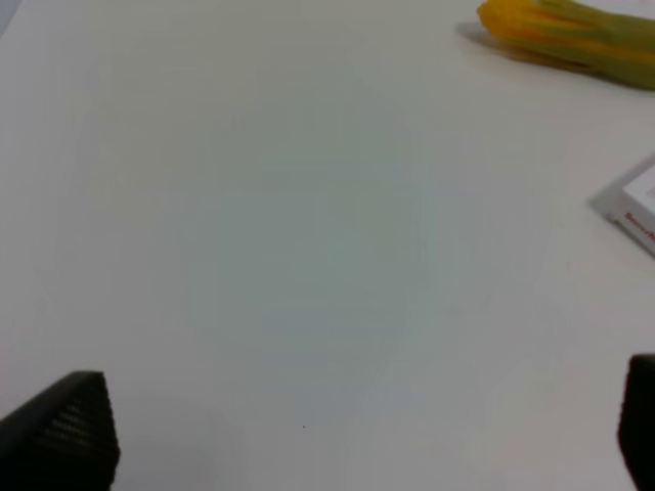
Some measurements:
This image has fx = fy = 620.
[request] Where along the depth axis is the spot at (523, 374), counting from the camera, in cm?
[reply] 34.4
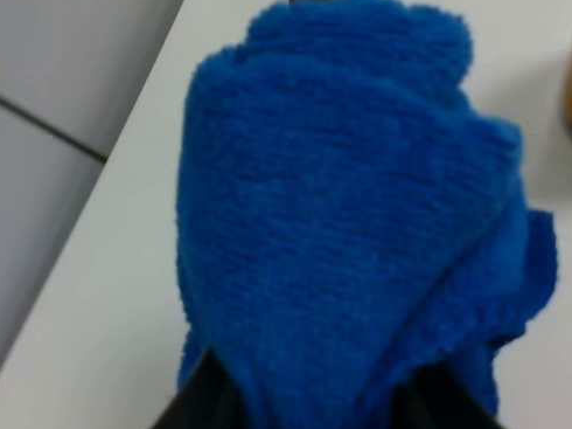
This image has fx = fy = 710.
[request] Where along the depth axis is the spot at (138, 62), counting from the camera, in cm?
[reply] 41.4
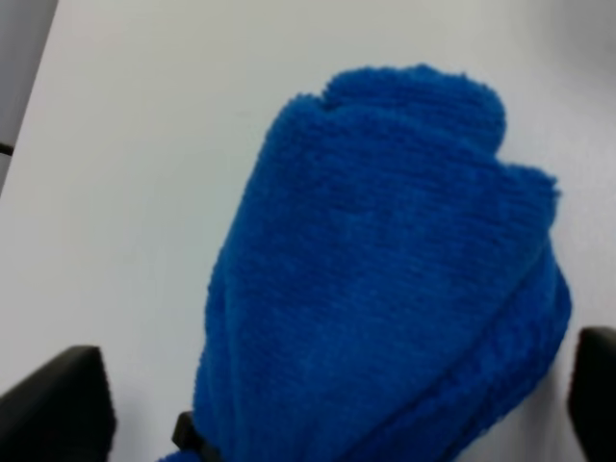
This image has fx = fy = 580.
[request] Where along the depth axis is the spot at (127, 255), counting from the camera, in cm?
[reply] 19.1
